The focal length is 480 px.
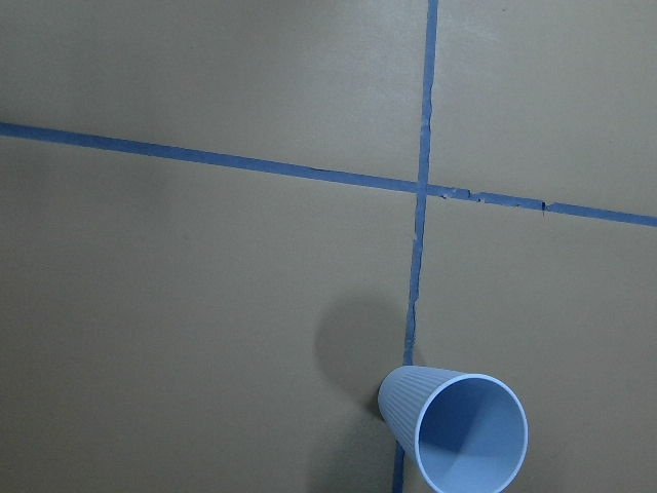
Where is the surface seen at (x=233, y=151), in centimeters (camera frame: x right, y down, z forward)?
(-7.9, -8.1, 39.7)

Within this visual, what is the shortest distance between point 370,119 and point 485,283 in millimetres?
184

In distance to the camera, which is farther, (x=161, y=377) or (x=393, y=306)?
(x=393, y=306)

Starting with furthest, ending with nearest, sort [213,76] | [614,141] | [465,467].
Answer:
[614,141]
[213,76]
[465,467]

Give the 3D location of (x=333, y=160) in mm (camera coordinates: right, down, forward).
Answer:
(4, -77, 416)

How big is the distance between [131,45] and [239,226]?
0.168m

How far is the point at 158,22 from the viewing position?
389 mm

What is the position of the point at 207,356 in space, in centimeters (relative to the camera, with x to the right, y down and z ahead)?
(-9.7, 8.6, 38.2)

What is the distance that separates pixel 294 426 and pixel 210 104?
27.5cm

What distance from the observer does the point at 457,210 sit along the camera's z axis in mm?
440

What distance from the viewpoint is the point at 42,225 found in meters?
0.361

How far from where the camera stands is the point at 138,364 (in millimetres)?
370

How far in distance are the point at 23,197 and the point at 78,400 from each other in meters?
0.158

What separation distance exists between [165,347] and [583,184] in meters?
0.418

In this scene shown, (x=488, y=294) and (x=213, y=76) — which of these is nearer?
(x=213, y=76)

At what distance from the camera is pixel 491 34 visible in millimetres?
459

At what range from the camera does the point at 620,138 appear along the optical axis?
487 millimetres

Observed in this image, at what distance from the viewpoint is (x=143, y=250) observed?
376mm

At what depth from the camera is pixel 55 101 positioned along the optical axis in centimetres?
36.8

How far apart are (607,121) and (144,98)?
0.443 m

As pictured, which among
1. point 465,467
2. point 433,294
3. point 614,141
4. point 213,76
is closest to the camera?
point 465,467

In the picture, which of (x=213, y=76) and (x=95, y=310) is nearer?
(x=95, y=310)

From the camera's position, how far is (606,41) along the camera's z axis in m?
0.490
